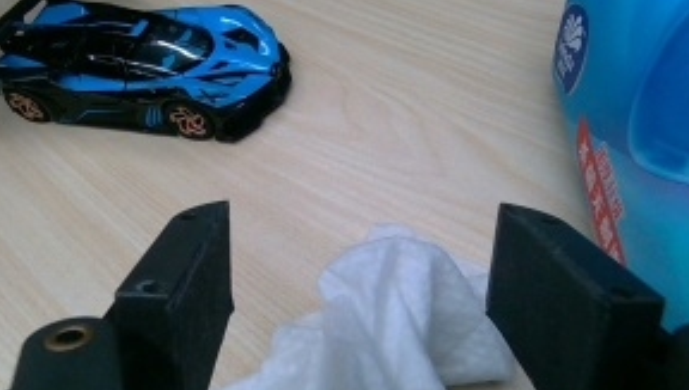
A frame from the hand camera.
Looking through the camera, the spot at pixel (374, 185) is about 8 inches away.
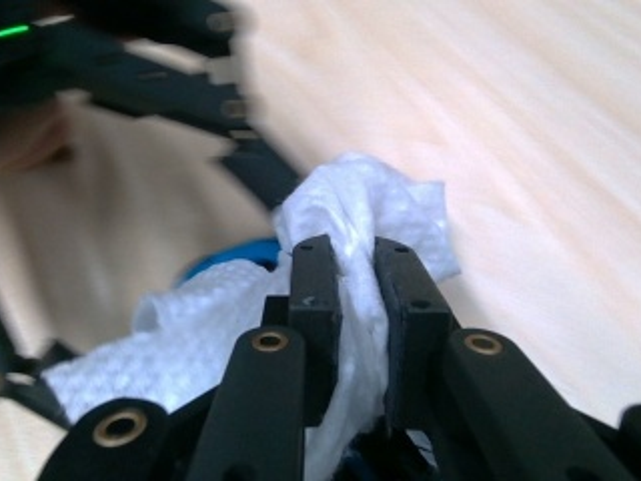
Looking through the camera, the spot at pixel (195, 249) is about 6 inches away.
